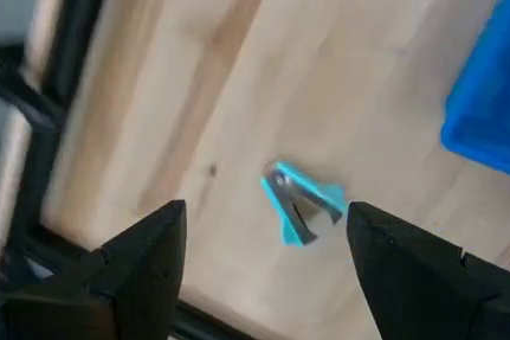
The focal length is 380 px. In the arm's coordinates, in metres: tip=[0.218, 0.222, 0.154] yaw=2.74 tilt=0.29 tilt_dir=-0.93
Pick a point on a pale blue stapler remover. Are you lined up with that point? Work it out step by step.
Pale blue stapler remover: at (289, 200)
Where the gripper would land: (308, 143)
Gap right in the image ~ -0.012 m
Gap up in the image ~ -0.041 m
Image right, in the arm's axes = (cos(yaw), sin(yaw)) = (cos(2.74), sin(2.74)) = (-0.920, 0.391)
Image up, in the arm's axes = (-sin(yaw), cos(yaw)) = (-0.391, -0.920)
Move = gap right * image right + gap up * image up = -0.012 * (-0.920, 0.391) + (-0.041) * (-0.391, -0.920) = (0.027, 0.033) m
New position = tip + move = (0.218, 0.222) + (0.027, 0.033) = (0.245, 0.255) m
Length of the move = sqrt(0.027**2 + 0.033**2) = 0.043 m
Lined up (within 0.02 m)? 0.043 >= 0.02, so no
